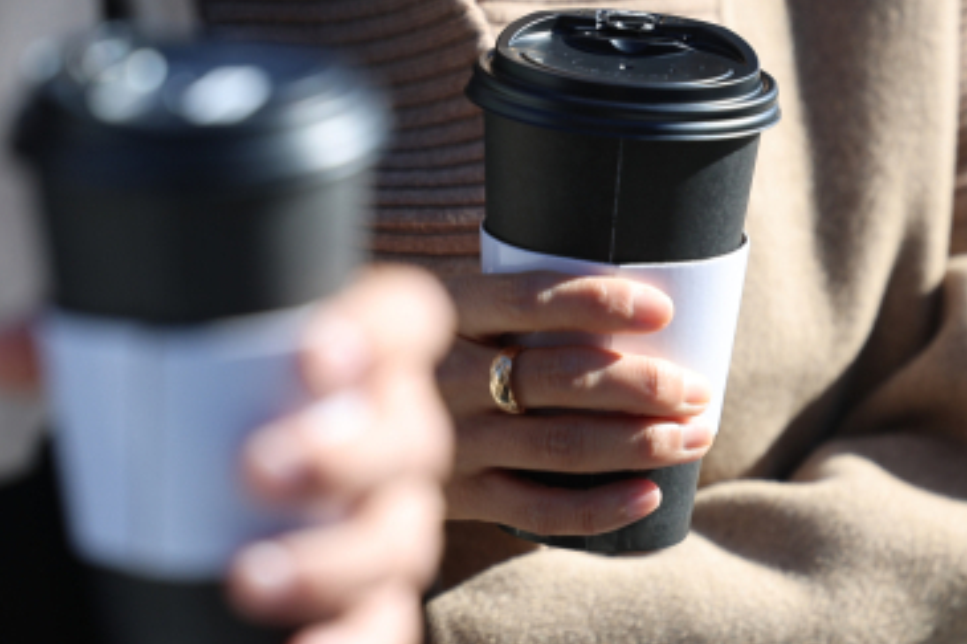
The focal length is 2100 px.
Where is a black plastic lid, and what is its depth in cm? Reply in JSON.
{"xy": [197, 112], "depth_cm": 45.8}
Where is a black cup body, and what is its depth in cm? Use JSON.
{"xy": [623, 170], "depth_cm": 67.1}
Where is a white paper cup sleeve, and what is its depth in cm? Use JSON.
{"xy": [684, 292], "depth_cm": 70.0}
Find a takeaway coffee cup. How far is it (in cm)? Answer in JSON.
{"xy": [186, 314], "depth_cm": 46.8}
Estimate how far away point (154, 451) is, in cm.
48.0
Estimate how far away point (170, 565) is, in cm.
49.6
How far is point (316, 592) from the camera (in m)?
0.49
